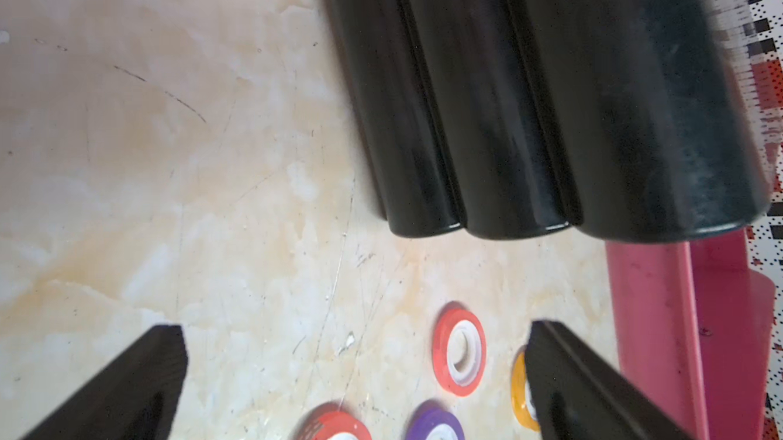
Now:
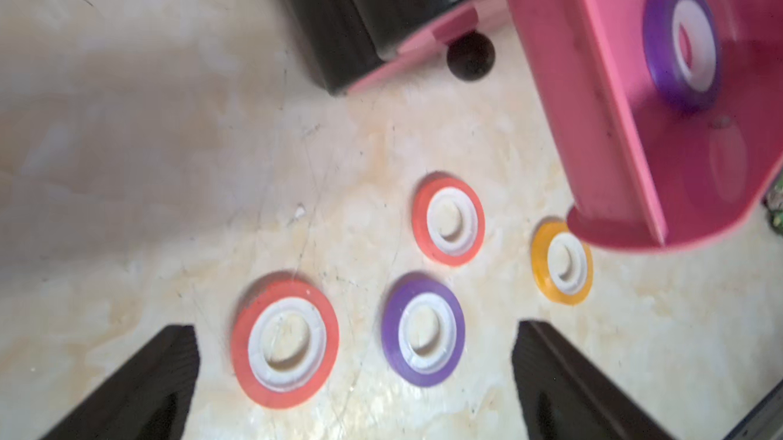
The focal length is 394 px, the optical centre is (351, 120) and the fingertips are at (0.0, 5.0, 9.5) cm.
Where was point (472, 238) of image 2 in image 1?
[475, 368]
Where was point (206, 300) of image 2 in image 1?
[267, 434]
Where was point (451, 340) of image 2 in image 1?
out of view
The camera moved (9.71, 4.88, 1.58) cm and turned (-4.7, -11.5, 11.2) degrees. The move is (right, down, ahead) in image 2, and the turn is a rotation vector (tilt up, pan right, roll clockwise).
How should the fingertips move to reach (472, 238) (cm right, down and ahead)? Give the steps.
In image 1: (475, 368)
Lens distortion: small
Without the rotation = (475, 368) rotated by (4.7, 11.5, -11.2) degrees = (608, 309)
Shift in x = 608 - 472 = 136 px
Pixels from centre = 608 - 351 = 257 px
Depth = (focal length * move right - pixels from centre * move ahead) / shift = (394 * 9.71 - 257 * 1.58) / 136 = (3825.74 - 406.06) / 136 = 3419.68 / 136 = 25.1 cm
Right of the camera ≈ 7.7 cm
Down from the camera ≈ 7.0 cm
From the fingertips = (right, down, depth) - fingertips = (7.7, 7.0, 25.1) - (0.0, 5.0, 9.5) = (7.7, 2.0, 15.6) cm
Between the fingers? no
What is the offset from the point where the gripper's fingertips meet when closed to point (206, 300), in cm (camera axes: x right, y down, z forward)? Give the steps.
In image 1: (267, 434)
Lens distortion: small
Without the rotation = (267, 434) rotated by (4.7, 11.5, -11.2) degrees = (404, 385)
Shift in x = 404 - 206 = 198 px
Pixels from centre = 404 - 351 = 53 px
Depth = (focal length * move right - pixels from centre * move ahead) / shift = (394 * 9.71 - 53 * 1.58) / 198 = (3825.74 - 83.74) / 198 = 3742 / 198 = 18.9 cm
Right of the camera ≈ -7.0 cm
Down from the camera ≈ 8.1 cm
From the fingertips = (right, down, depth) - fingertips = (-7.0, 8.1, 18.9) - (0.0, 5.0, 9.5) = (-7.0, 3.1, 9.4) cm
Between the fingers? no
